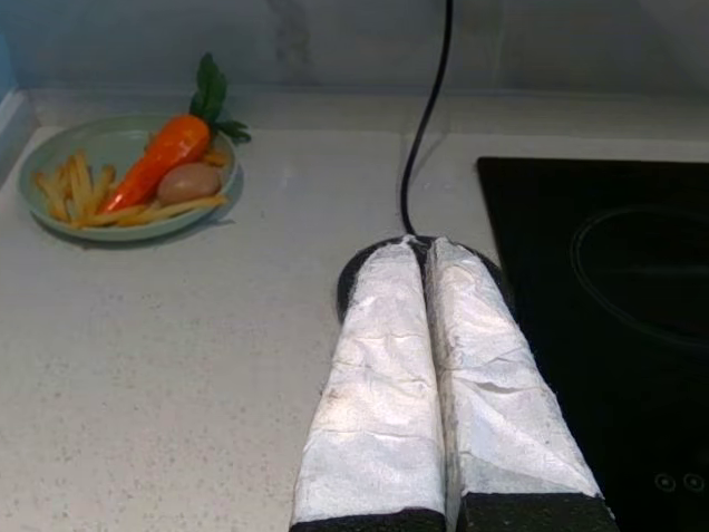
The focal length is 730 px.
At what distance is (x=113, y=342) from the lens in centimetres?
54.5

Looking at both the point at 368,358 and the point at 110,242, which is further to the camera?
the point at 110,242

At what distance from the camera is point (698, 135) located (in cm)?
79.7

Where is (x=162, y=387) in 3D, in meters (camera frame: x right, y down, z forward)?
(-0.137, 0.087, 0.514)

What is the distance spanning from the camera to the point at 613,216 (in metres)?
0.679

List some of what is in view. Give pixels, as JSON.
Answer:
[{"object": "round base disc", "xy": [347, 287]}]

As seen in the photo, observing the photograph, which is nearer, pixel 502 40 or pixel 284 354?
pixel 284 354

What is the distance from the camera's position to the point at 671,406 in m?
0.507

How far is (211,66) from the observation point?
2.342 ft

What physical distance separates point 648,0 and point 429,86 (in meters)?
0.229

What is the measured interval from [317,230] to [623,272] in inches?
10.60

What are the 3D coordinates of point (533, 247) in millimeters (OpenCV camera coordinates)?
(157, -16, 640)

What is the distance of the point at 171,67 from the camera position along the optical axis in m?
0.761

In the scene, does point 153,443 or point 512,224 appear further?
point 512,224

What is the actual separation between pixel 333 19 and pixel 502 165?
22.2 cm

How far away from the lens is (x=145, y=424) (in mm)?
490

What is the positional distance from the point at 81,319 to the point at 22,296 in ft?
0.198

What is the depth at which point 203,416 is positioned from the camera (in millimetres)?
496
